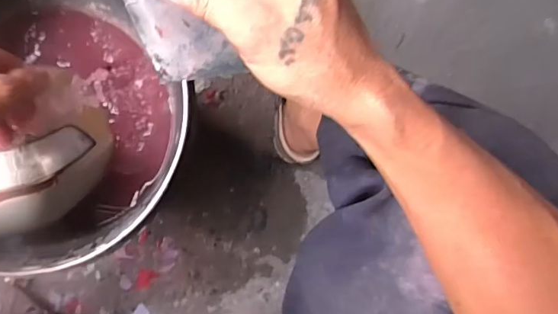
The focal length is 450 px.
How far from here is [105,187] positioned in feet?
1.804

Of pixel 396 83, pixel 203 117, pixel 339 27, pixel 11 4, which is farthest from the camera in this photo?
pixel 203 117

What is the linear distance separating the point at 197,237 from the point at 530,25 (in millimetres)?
831

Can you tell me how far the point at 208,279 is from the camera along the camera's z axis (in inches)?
30.08

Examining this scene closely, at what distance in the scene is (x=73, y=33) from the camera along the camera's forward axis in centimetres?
52.8

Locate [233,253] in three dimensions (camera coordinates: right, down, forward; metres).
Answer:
(-0.083, 0.164, 0.774)

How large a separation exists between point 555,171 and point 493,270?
0.116 m

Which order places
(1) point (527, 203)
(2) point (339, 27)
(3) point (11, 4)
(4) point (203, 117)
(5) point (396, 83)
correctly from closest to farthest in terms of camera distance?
(2) point (339, 27) < (5) point (396, 83) < (1) point (527, 203) < (3) point (11, 4) < (4) point (203, 117)

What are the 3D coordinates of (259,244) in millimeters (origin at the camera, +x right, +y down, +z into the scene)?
(-39, 150, 786)

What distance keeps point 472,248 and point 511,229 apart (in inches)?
0.90

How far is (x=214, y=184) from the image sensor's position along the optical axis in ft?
2.513

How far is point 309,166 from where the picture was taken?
0.802 meters

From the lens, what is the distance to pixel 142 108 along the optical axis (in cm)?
55.8

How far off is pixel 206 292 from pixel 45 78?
501 millimetres

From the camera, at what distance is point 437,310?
0.349 meters

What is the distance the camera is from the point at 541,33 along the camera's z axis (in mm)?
1022

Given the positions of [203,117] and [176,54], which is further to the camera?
[203,117]

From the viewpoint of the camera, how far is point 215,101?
0.777 m

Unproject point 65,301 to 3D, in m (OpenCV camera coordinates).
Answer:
(-0.348, 0.235, 0.697)

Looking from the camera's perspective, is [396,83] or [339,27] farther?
[396,83]

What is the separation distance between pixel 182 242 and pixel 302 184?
0.756 ft

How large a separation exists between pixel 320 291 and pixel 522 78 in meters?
0.833

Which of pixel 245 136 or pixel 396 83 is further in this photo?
pixel 245 136
